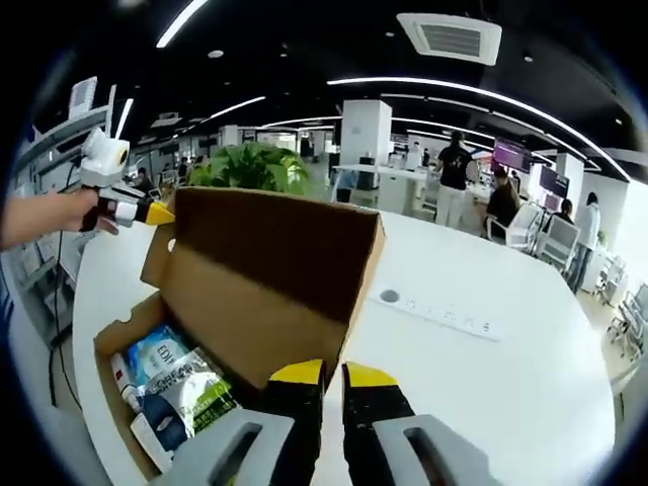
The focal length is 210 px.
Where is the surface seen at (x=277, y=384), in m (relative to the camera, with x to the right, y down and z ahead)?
(-0.024, 0.054, 0.080)

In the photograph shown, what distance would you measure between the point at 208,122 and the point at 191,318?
7449mm

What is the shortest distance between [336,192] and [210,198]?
392.5 cm

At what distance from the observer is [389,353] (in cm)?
29.2

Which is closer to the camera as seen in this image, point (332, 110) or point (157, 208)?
point (157, 208)

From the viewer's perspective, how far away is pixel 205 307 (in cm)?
20.4

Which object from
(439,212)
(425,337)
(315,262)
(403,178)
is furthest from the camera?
(403,178)

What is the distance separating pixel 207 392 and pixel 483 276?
2.110ft

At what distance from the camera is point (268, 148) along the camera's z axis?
0.511 metres

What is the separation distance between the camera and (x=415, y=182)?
2954 mm

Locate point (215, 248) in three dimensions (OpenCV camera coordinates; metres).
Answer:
(-0.134, -0.014, 0.220)

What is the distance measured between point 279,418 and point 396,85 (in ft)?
17.949

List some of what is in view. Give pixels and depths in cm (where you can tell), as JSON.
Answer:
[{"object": "brown cardboard shoe box", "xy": [112, 347]}, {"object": "lid", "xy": [272, 258]}, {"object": "flat white strip", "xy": [440, 311], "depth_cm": 37.3}]

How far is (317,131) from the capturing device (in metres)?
5.484

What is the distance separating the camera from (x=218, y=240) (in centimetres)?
21.9

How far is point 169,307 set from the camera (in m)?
0.233

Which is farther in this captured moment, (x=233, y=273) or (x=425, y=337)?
(x=425, y=337)

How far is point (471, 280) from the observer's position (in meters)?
0.467
